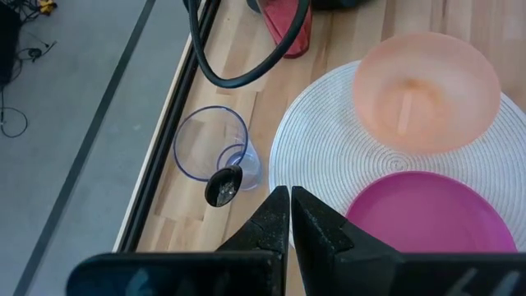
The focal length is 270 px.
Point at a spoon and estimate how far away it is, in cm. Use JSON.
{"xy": [223, 188], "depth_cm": 24.3}
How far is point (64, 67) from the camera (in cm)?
179.6
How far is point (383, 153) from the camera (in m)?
0.393
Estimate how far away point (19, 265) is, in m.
1.419
